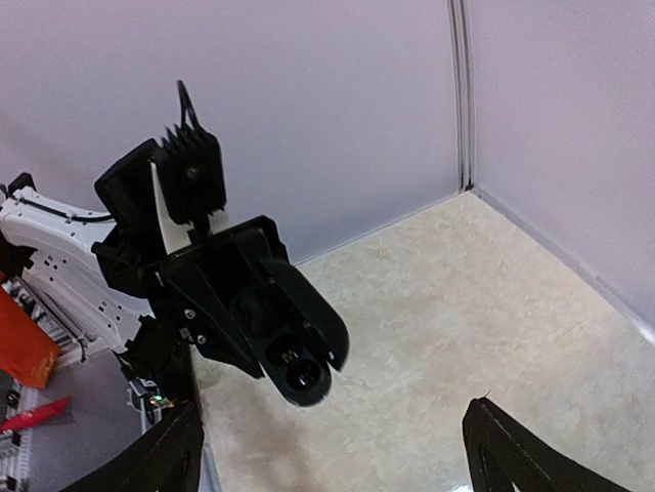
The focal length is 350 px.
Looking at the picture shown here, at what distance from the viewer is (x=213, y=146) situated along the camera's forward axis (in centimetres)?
17.0

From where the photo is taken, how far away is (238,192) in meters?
0.646

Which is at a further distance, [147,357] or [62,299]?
[147,357]

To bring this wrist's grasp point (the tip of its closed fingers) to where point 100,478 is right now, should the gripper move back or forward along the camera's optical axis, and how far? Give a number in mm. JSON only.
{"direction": "back", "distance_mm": 42}

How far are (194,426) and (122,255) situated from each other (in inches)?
10.18

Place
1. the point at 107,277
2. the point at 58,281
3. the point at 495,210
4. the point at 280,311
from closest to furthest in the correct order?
the point at 280,311
the point at 107,277
the point at 58,281
the point at 495,210

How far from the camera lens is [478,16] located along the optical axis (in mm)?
544

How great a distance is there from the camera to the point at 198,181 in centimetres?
17.9

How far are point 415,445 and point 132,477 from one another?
0.444m

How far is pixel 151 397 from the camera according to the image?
471 mm

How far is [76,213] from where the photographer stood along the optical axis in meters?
0.320

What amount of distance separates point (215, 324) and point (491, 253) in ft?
1.957

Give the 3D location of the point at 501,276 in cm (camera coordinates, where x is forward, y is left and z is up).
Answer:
(58.8, -31.8, -5.7)

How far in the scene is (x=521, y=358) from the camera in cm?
46.0

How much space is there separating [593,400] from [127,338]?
0.684m

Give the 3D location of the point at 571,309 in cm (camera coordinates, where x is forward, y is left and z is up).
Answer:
(49.3, -41.6, -11.0)

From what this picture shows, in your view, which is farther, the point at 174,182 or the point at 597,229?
the point at 597,229

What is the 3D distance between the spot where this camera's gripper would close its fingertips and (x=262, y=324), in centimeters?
6.4

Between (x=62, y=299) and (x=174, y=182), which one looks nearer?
(x=174, y=182)

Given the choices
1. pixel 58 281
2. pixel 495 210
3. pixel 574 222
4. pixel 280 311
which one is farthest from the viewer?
pixel 495 210

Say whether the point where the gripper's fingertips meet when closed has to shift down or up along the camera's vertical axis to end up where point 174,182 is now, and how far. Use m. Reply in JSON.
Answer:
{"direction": "up", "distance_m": 0.085}

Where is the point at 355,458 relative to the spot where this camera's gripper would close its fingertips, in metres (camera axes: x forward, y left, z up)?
(0.319, -0.035, -0.236)

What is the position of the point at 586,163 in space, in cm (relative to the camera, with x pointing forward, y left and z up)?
(47.5, -44.2, 14.0)

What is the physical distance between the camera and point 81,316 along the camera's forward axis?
407 mm

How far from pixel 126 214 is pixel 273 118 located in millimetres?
399

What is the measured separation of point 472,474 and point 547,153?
0.649 meters

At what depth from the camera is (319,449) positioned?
43.2cm
